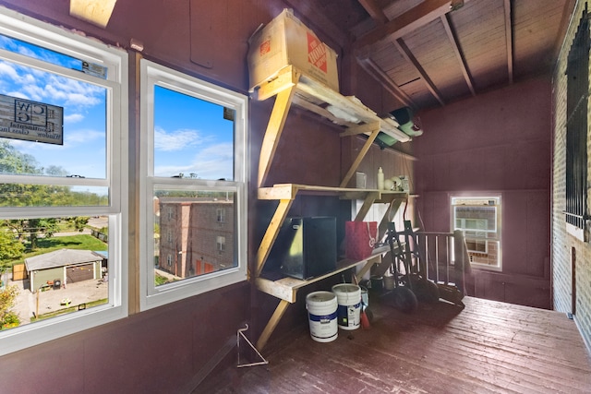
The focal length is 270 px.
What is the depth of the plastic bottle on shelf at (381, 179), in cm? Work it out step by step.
Opposite edges: (380, 166), (380, 189)
Actual size: about 29.6 cm
Size in the image = 189 - 166 = 23 px
Depth = focal length * actual size / size in the image = 270 * 29.6 / 23 = 347.5 cm
